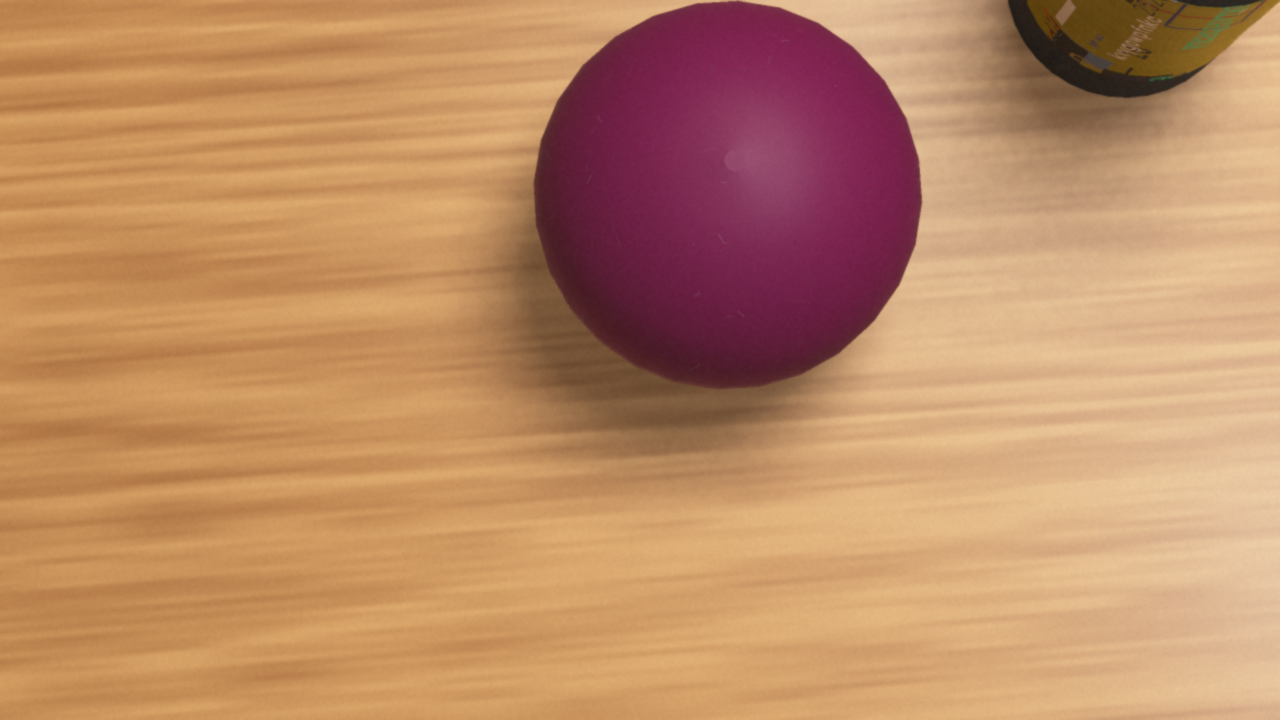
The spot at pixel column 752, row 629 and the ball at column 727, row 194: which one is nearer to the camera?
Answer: ball at column 727, row 194
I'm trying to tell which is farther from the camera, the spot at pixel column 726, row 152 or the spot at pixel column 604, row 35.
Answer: spot at pixel column 604, row 35
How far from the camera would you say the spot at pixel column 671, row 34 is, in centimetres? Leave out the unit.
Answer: 36.6
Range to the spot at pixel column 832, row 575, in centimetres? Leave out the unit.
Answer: 41.2
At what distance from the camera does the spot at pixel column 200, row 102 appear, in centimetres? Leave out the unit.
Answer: 42.1
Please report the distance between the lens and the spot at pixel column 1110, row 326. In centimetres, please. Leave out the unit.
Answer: 41.7
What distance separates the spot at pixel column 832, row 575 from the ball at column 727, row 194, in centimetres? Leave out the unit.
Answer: 9.2
